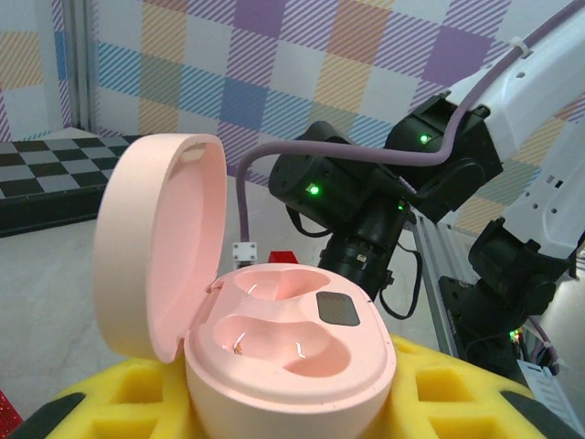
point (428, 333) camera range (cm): 44.5
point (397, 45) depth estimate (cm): 61.6
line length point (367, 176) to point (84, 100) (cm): 70.3
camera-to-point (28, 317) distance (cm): 33.3
